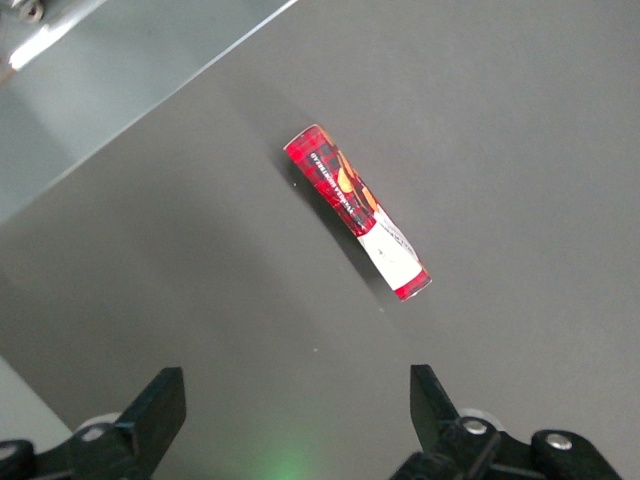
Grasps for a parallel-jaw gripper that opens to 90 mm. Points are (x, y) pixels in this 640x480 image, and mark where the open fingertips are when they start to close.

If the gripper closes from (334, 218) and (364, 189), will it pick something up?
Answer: Yes

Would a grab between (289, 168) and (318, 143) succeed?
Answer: No

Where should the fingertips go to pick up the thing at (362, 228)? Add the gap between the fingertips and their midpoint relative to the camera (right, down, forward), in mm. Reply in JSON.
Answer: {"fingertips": [[340, 229], [375, 203]], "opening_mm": 49, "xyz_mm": [39, -32, 429]}

